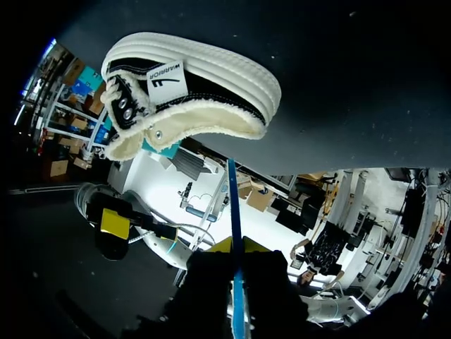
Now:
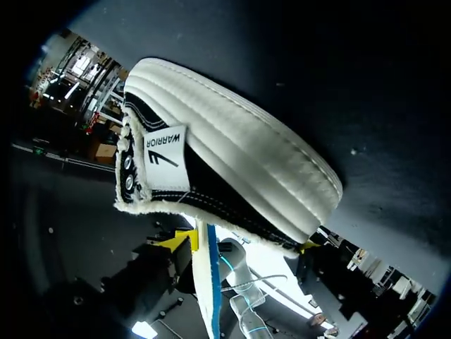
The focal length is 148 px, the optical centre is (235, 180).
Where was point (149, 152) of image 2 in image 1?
[153, 81]
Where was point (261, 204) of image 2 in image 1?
[238, 90]
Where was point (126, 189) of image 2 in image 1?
[125, 119]
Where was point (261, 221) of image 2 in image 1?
[238, 99]
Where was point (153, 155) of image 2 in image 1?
[157, 81]
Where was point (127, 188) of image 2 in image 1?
[126, 118]
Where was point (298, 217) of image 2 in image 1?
[257, 94]
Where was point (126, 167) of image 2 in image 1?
[121, 107]
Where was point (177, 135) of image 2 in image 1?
[178, 64]
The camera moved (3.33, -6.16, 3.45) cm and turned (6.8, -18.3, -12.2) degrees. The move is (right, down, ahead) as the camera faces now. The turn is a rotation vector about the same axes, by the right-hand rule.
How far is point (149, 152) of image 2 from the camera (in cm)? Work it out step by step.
Same point in image 1: (153, 81)
Lens distortion: too large to triangulate
Estimated depth ≈ 7.7 cm
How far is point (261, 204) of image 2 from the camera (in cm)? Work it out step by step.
Same point in image 1: (238, 90)
Lens distortion: too large to triangulate
Estimated depth ≈ 6.0 cm
